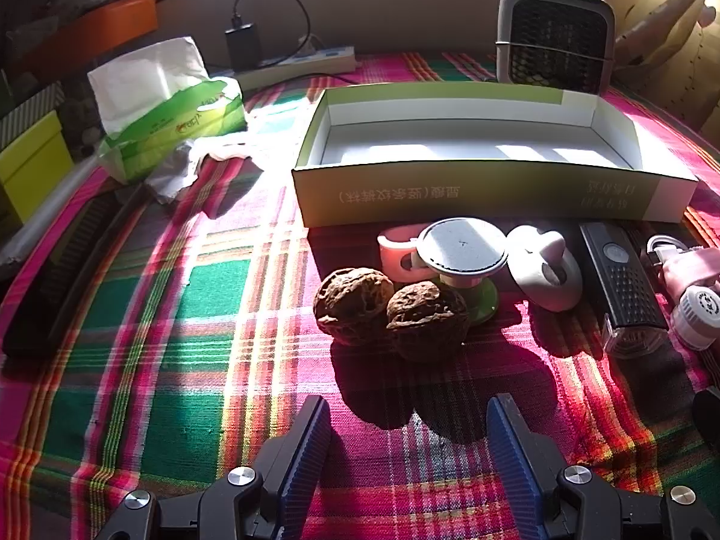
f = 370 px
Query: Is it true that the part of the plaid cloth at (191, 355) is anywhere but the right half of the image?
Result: Yes
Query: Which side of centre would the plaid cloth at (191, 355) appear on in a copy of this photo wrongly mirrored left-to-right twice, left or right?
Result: Left
